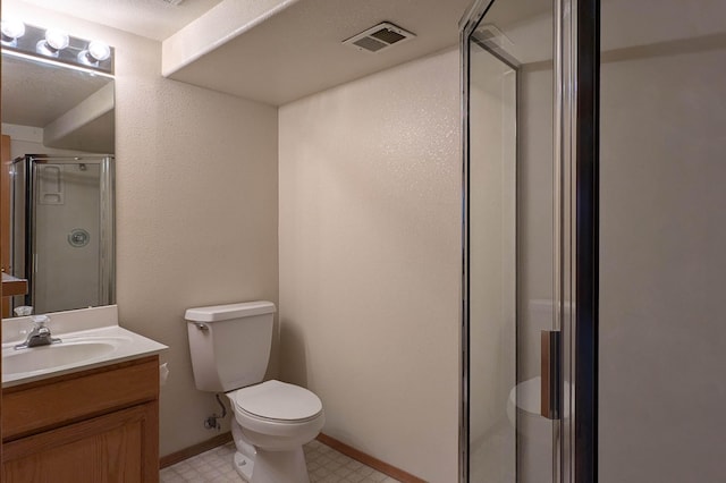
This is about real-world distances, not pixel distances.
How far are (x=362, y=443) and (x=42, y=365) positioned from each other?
154 cm

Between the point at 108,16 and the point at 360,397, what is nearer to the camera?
the point at 108,16

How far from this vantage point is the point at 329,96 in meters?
2.58

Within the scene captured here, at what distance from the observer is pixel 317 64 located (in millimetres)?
2201

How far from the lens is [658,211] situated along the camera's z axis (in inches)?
57.7

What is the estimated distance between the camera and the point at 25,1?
6.37ft

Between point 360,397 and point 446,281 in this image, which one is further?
point 360,397

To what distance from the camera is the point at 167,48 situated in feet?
7.59

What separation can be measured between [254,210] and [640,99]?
2.05m

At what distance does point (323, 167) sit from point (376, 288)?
78 cm

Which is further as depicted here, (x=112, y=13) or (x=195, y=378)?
(x=195, y=378)

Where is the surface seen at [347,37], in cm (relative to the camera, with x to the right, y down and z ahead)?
(-6, -86, 193)

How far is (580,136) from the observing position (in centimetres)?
96

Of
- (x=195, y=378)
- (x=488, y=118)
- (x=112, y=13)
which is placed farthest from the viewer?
(x=195, y=378)

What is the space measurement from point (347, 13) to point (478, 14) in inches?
20.0

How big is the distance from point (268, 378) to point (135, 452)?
1.16 meters

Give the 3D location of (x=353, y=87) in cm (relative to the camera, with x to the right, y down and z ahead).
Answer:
(-5, -83, 246)

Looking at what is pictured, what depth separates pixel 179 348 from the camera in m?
2.44

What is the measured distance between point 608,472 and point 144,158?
2402 millimetres

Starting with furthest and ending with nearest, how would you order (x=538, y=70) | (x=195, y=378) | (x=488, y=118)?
(x=195, y=378)
(x=488, y=118)
(x=538, y=70)

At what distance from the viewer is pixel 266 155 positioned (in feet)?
9.30

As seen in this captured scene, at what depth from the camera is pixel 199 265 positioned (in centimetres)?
251

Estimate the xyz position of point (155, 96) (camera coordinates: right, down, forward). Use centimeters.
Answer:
(-106, -74, 233)
